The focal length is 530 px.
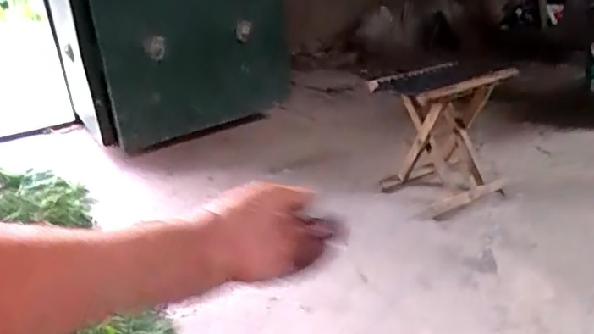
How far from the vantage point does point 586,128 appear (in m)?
1.855

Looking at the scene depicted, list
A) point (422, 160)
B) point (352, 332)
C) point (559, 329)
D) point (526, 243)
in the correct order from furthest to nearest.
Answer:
point (422, 160) > point (526, 243) > point (352, 332) > point (559, 329)

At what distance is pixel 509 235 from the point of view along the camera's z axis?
1.313m

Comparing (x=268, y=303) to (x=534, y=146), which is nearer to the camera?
(x=268, y=303)

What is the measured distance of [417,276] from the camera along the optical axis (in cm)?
117.7

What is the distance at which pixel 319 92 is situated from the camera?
2.310m

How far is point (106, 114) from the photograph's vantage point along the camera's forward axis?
1746 millimetres

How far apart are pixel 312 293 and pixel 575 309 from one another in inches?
20.95

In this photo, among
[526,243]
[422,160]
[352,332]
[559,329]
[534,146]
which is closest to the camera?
[559,329]

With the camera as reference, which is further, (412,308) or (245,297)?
(245,297)

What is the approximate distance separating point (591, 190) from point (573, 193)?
0.130ft

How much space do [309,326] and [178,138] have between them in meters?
0.748

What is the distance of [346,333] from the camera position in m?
1.123

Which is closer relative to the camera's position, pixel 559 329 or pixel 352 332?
pixel 559 329

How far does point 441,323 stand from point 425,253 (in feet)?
0.914

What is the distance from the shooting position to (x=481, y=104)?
4.714 ft

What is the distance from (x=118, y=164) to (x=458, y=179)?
113.2cm

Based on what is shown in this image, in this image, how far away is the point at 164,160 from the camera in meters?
1.797

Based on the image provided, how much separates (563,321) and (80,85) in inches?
58.25

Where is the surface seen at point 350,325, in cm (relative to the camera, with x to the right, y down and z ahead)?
(11.5, 33.9, 113.3)

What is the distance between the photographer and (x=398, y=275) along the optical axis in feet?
3.900

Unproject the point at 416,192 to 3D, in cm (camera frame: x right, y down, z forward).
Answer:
(34.8, 7.3, 154.0)

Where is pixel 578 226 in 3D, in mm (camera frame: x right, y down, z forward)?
(672, 143, 1266)
